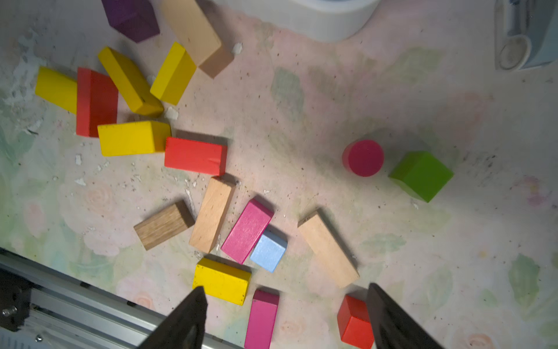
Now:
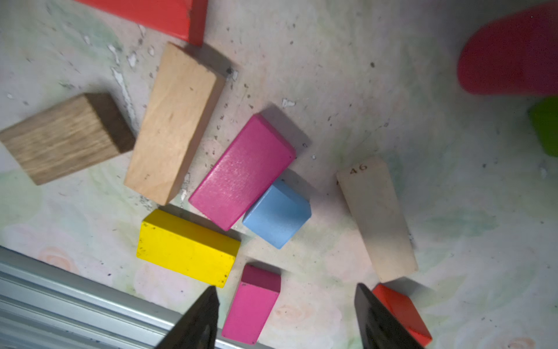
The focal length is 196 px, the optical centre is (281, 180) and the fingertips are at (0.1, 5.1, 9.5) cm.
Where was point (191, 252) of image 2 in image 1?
[222, 280]
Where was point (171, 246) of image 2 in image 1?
[211, 279]
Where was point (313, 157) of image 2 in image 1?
[284, 216]
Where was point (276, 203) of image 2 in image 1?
[267, 244]
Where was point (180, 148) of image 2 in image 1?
[216, 221]
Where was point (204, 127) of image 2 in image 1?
[227, 209]
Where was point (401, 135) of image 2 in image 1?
[327, 198]
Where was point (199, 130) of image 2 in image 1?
[225, 211]
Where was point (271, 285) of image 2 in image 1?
[272, 300]
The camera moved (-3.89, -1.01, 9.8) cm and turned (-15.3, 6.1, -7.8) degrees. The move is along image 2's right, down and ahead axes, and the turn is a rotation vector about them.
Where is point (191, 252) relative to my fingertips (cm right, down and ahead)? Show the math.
Match in image 1: (222, 280)
Lens distortion: small, but non-square pixels can throw off triangulation
Depth by eye ≈ 12.4 cm
Right of the camera ≈ -5.7 cm
Down from the camera ≈ 4.2 cm
From the fingertips = (right, down, depth) − fingertips = (-5.7, 4.2, 12.4) − (0.1, 5.1, 9.5) = (-5.8, -0.9, 2.9) cm
Would the fingertips close on that exact spot? no
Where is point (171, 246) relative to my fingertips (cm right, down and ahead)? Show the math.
Match in image 1: (211, 279)
Lens distortion: small, but non-square pixels can throw off triangulation
Depth by eye ≈ 12.2 cm
Right of the camera ≈ -6.9 cm
Down from the camera ≈ 3.8 cm
From the fingertips = (right, down, depth) − fingertips = (-6.9, 3.8, 12.2) − (0.1, 5.1, 9.5) = (-7.0, -1.3, 2.7) cm
Would the fingertips close on that exact spot? no
